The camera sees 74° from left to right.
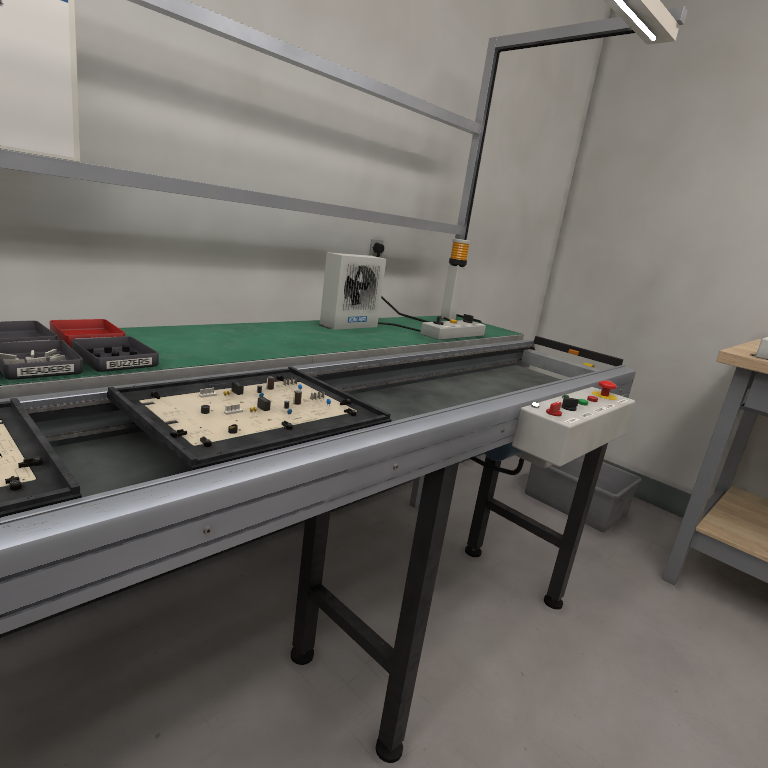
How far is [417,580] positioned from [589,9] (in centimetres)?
245.5

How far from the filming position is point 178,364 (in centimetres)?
88.6

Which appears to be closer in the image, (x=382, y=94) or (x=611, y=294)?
(x=382, y=94)

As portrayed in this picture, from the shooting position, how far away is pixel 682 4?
2.107 metres

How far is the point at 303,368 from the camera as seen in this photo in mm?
1008

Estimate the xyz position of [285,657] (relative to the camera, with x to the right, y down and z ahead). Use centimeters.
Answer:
(-25.1, 69.7, 130.5)

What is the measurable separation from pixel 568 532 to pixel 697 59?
1991 mm

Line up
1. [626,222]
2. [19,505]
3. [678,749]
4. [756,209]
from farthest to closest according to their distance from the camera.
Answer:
1. [626,222]
2. [756,209]
3. [678,749]
4. [19,505]

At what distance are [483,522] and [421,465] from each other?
107.3 centimetres

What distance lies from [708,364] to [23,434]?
2418mm

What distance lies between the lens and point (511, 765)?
3.660ft

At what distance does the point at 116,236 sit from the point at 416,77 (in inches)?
42.12

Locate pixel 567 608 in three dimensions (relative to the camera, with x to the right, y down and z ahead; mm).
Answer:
(585, 715, 1631)

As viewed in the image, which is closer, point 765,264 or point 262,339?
point 262,339

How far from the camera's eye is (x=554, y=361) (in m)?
1.525

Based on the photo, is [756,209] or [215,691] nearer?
[215,691]

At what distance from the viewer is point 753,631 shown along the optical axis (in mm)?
1648

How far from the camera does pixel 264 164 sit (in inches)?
53.70

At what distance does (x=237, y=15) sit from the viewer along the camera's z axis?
1.204 metres

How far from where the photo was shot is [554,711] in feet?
4.137

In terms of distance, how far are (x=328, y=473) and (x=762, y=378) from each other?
5.029ft

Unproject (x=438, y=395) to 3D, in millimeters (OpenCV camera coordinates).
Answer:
(128, 27, 1203)

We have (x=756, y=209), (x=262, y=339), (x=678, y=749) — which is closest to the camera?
(x=262, y=339)
